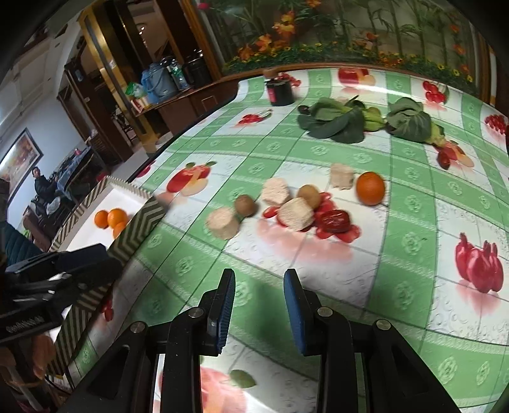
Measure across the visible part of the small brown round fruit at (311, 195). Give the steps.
Actual span ≈ 2.3 cm
Edges: (300, 187), (320, 202)
Span in pixels = sqrt((320 - 300)^2 + (202 - 187)^2) = 25 px
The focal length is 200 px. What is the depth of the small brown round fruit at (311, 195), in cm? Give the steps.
Depth = focal length * actual span / span in pixels = 200 * 2.3 / 25 = 18.4 cm
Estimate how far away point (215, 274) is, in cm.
17.4
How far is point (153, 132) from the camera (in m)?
1.743
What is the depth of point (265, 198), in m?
0.196
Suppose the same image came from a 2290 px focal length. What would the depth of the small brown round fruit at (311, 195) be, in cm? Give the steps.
Depth = focal length * actual span / span in pixels = 2290 * 2.3 / 25 = 210.7 cm
